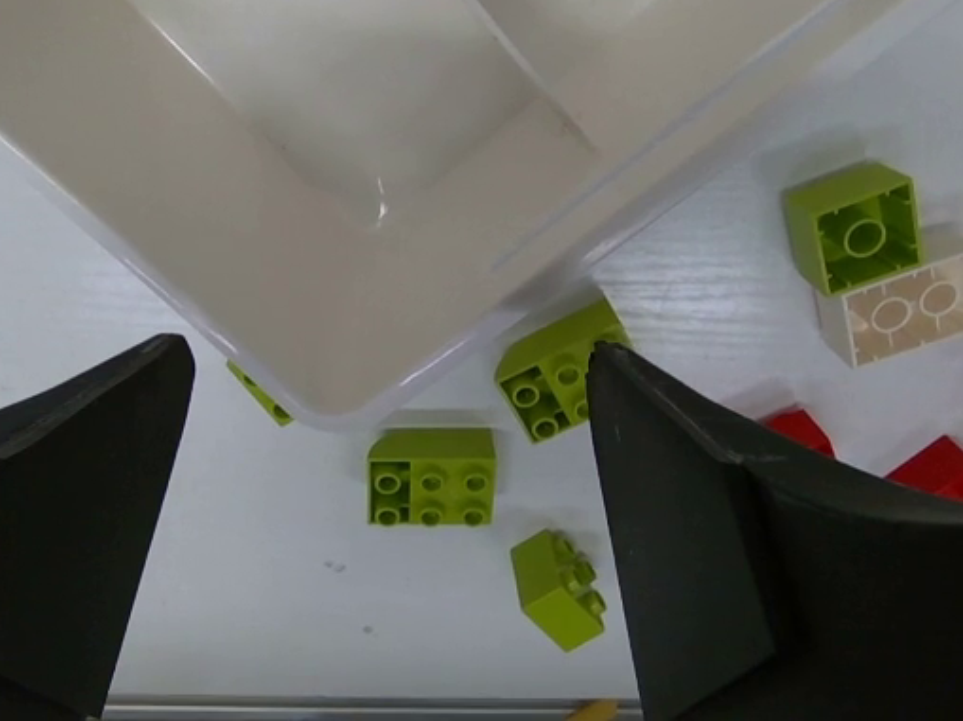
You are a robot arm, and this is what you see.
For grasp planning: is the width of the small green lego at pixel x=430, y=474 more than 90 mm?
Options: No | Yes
No
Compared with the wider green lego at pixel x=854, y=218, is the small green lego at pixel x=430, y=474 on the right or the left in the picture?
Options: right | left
left
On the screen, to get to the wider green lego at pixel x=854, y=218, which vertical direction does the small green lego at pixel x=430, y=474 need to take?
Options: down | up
up
